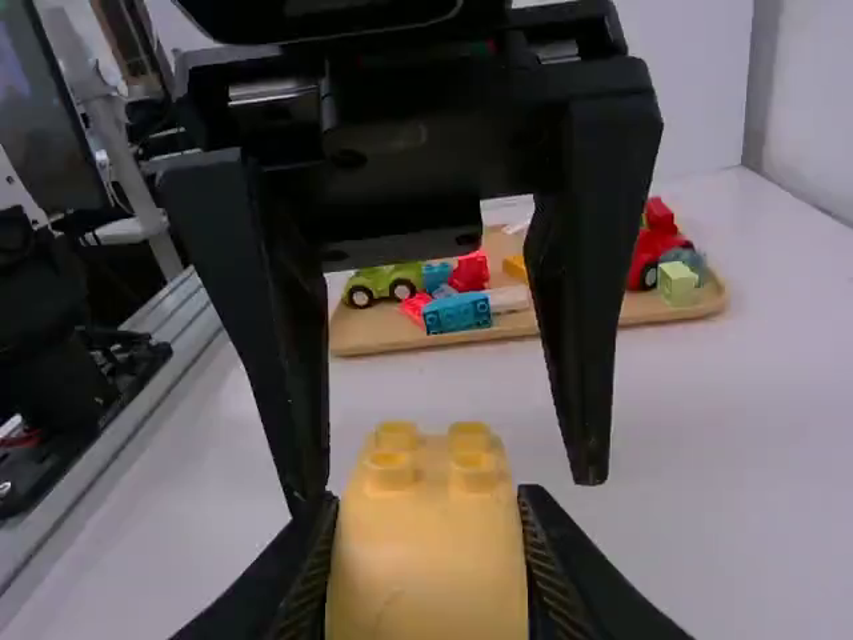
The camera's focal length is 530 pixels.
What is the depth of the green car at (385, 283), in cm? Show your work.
Real span ≈ 8.7 cm
Opposite edges: (344, 292), (421, 276)
Span in the image = sqrt((421 - 344)^2 + (292 - 276)^2) = 79 px
Depth = focal length * real span / span in the image = 530 * 8.7 / 79 = 58.4 cm
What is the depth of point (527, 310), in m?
0.506
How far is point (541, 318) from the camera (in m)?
0.144
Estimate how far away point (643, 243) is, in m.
0.513
